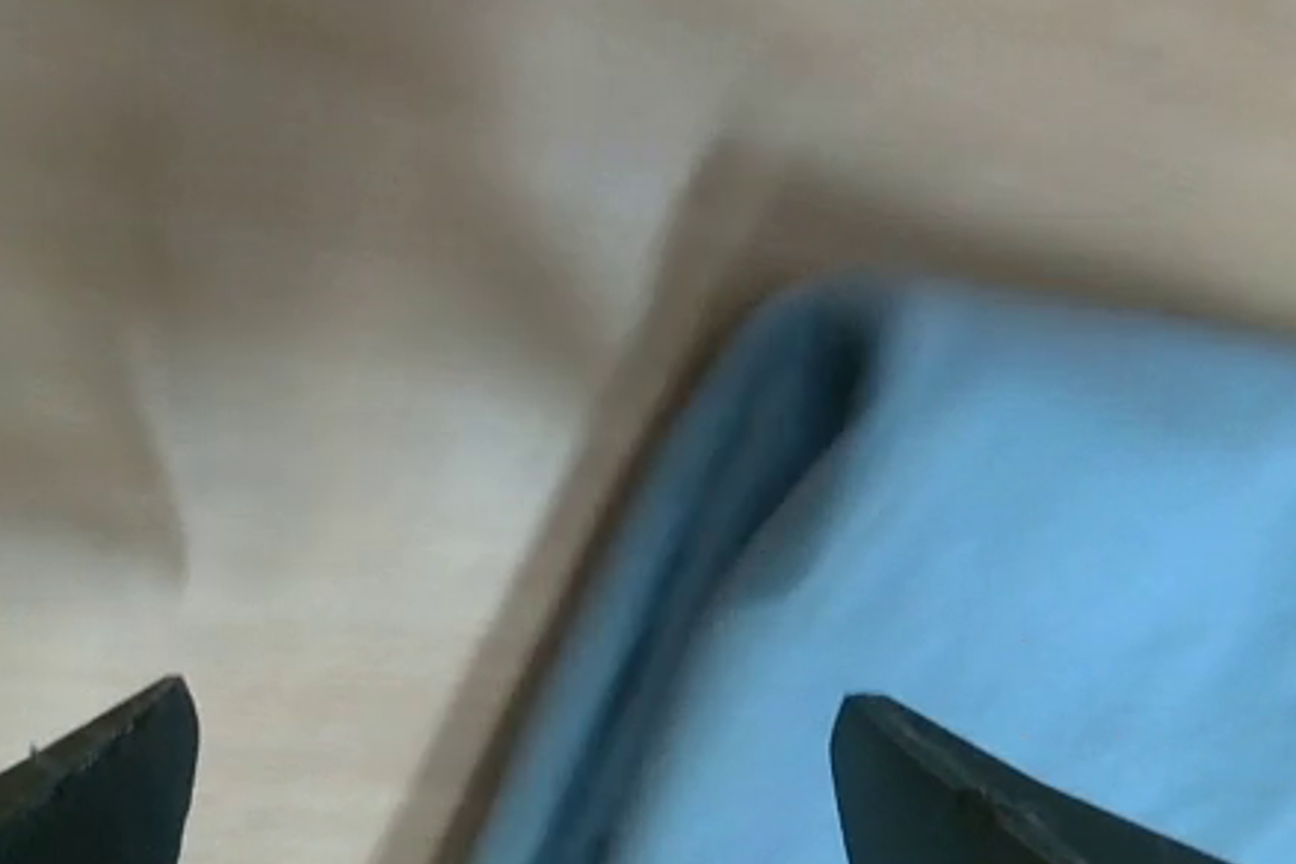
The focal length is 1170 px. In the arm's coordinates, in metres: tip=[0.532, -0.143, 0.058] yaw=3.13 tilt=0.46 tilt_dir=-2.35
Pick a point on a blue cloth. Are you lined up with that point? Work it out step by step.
Blue cloth: pixel (1176, 563)
Going straight down, the gripper lands at: (454, 567)
Gap right in the picture ≈ 0.110 m
Gap up in the picture ≈ -0.003 m
Picture right, in the arm's axes = (cos(yaw), sin(yaw)) = (cos(3.13), sin(3.13)) = (-1.000, 0.012)
Picture up, in the arm's axes = (-sin(yaw), cos(yaw)) = (-0.012, -1.000)
Move = gap right × picture right + gap up × picture up = 0.110 × (-1.000, 0.012) + (-0.003) × (-0.012, -1.000) = (-0.110, 0.004) m
New position = tip + move = (0.532, -0.143) + (-0.110, 0.004) = (0.422, -0.139) m
Length of the move = √((-0.110)² + 0.004²) = 0.110 m
Lined up (within 0.02 m)? 0.110 ≥ 0.02, so no
